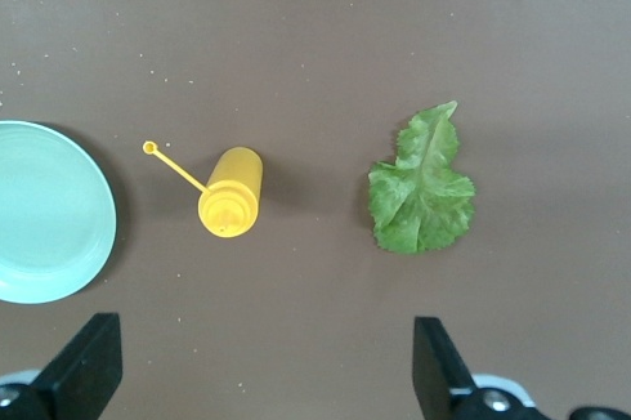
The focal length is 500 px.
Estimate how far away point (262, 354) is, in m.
0.57
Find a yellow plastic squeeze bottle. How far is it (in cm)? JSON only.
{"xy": [228, 202], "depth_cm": 38.0}
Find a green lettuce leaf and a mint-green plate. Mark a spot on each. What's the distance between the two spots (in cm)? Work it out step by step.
Green lettuce leaf: at (420, 199), depth ≈ 52.9 cm
Mint-green plate: at (19, 208), depth ≈ 53.2 cm
Gap in the image plane ≈ 42.9 cm
Depth gap = 53.2 − 52.9 = 0.3 cm
Straight-line distance = √(gap in the image plane² + depth gap²) = √(42.9² + 0.3²) = 42.9 cm
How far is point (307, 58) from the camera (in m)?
0.51
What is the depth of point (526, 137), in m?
0.53
